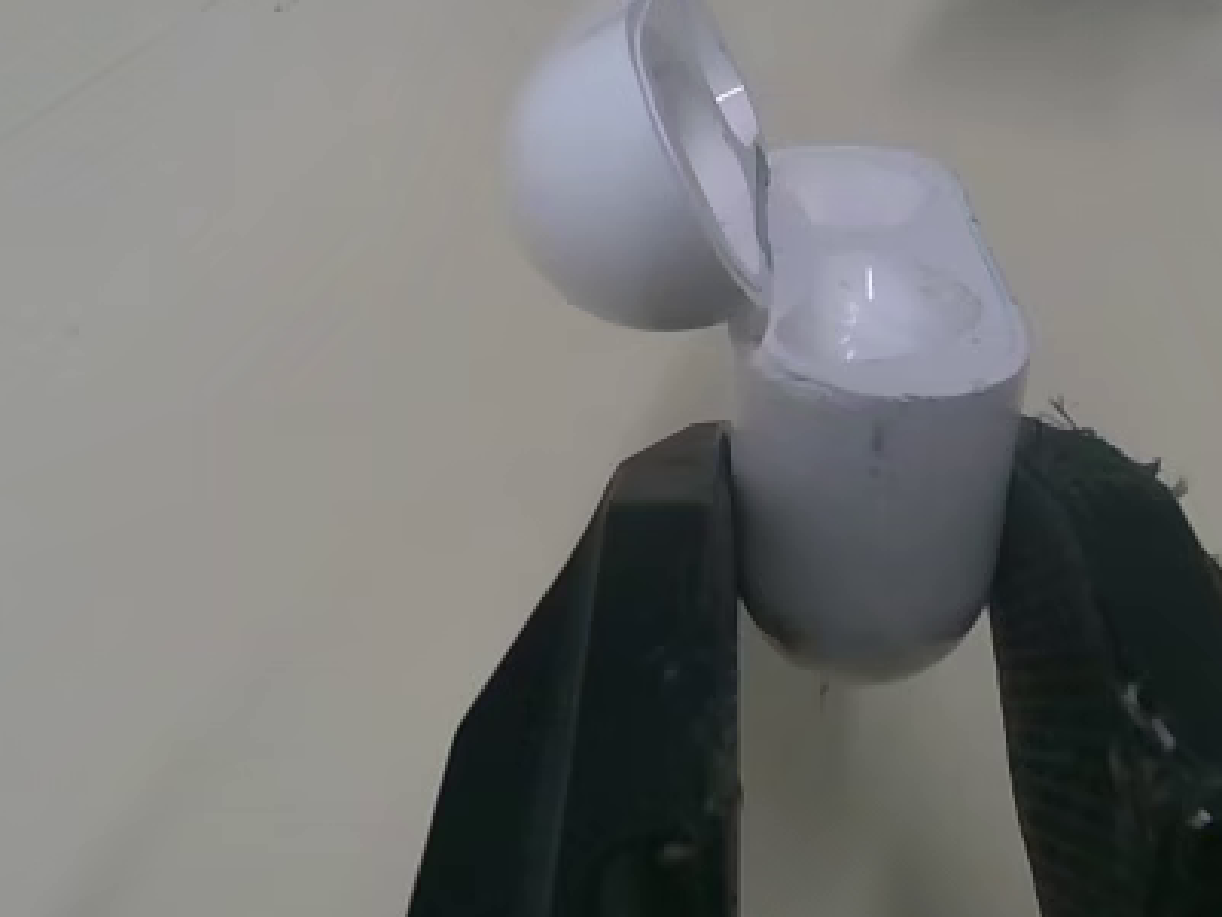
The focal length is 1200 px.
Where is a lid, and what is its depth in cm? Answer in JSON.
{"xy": [635, 162], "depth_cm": 7.7}
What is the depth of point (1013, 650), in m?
0.080
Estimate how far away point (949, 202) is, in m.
0.092
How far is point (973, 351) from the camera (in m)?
0.078
